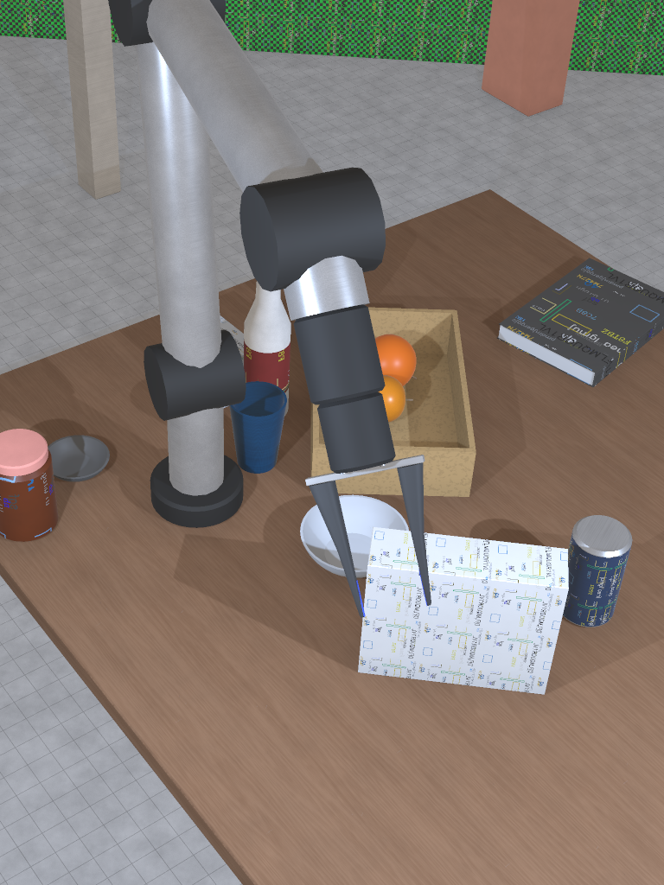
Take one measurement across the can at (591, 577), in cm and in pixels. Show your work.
Physical span ≈ 13.3 cm
Opposite edges: (580, 625), (607, 516)
Apparent span = √((607 − 580)² + (625 − 516)²) = 112 px
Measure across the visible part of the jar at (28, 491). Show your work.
Physical span ≈ 13.3 cm
Opposite edges: (28, 429), (28, 540)
Apparent span = 540 − 429 = 111 px
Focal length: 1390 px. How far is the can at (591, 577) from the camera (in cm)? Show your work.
Distance from the camera = focal length × physical span ÷ apparent span = 1390 × 13.3 ÷ 112 = 165.1 cm
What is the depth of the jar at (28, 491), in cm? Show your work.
Distance from the camera = focal length × physical span ÷ apparent span = 1390 × 13.3 ÷ 111 = 166.5 cm
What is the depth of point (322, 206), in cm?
110.4
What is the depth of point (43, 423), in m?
1.82
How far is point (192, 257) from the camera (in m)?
1.48
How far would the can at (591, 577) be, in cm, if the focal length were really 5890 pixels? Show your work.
Distance from the camera = focal length × physical span ÷ apparent span = 5890 × 13.3 ÷ 112 = 699.4 cm
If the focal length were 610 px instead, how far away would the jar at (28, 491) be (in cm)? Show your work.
Distance from the camera = focal length × physical span ÷ apparent span = 610 × 13.3 ÷ 111 = 73.1 cm
